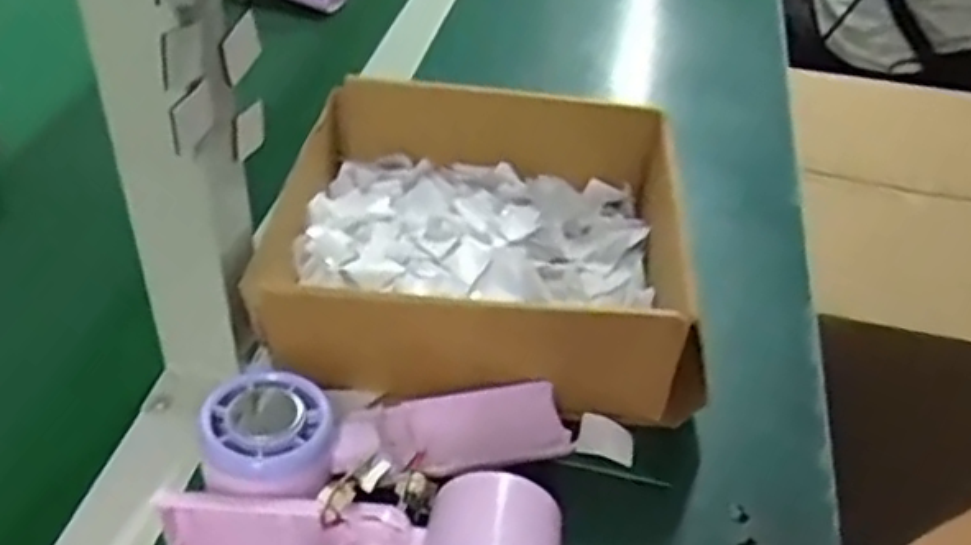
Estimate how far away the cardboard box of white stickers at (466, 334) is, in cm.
52.2
